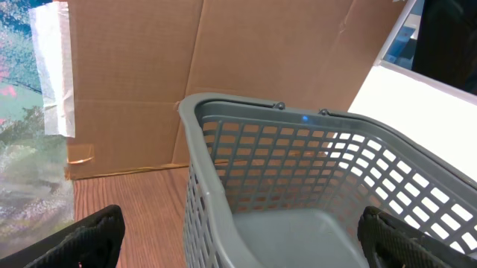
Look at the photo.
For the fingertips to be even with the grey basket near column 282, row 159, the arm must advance 31.0 centimeters.
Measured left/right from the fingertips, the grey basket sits 7.7 centimeters right.
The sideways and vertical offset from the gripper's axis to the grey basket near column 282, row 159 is 7.7 centimeters right and 16.7 centimeters down.
